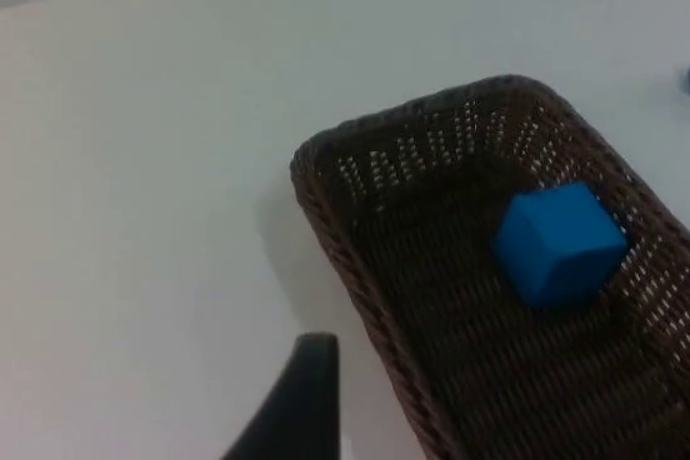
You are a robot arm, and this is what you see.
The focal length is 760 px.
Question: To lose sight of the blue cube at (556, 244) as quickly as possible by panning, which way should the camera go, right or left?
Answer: Left

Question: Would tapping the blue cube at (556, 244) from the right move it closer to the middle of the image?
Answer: Yes

